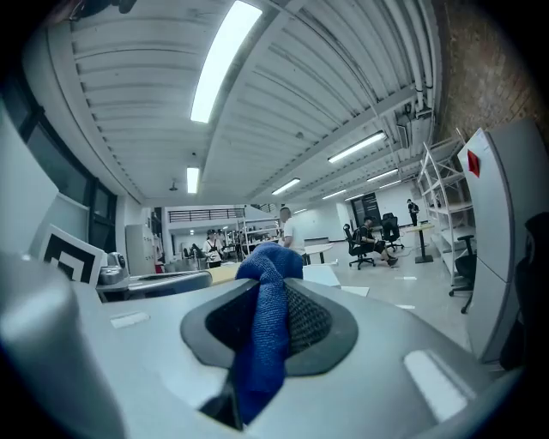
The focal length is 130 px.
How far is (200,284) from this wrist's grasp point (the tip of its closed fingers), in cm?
10.2

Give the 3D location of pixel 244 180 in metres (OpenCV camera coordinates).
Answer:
(-0.822, -0.975, 3.504)

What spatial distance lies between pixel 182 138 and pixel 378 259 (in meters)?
4.862

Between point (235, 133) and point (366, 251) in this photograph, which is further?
point (366, 251)

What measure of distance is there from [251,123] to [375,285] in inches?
130.20

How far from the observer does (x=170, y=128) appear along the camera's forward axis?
4.184 feet

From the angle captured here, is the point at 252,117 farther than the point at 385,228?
No

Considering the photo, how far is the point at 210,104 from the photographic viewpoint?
0.898 m

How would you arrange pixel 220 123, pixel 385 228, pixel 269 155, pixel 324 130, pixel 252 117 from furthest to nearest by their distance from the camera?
pixel 385 228 → pixel 269 155 → pixel 324 130 → pixel 252 117 → pixel 220 123

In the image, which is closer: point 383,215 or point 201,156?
point 201,156

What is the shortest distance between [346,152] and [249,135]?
177.2 cm

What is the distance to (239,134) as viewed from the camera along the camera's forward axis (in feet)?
5.892

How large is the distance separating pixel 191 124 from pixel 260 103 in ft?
3.145

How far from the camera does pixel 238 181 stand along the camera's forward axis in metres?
3.477

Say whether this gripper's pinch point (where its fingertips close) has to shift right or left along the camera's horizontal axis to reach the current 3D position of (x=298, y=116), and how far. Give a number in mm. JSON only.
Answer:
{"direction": "right", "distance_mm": 384}

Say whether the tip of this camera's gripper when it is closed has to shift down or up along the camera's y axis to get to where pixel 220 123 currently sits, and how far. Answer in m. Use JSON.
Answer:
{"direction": "up", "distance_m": 1.174}

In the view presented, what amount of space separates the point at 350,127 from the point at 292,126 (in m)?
1.009

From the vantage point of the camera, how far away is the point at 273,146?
7.410ft

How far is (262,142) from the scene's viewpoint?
210.9 cm

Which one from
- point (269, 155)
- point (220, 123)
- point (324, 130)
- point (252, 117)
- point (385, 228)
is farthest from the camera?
point (385, 228)

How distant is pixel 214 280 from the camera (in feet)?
4.855

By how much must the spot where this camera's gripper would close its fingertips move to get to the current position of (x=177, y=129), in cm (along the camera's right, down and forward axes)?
(-132.0, -124.3, 125.1)

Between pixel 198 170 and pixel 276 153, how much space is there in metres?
1.542

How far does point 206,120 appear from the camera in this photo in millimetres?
1068

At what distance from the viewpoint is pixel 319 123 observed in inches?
71.04

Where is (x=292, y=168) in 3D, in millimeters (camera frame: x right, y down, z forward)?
(447, -1119, 2967)

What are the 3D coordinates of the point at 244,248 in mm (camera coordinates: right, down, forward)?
(-1036, 1169, 4419)
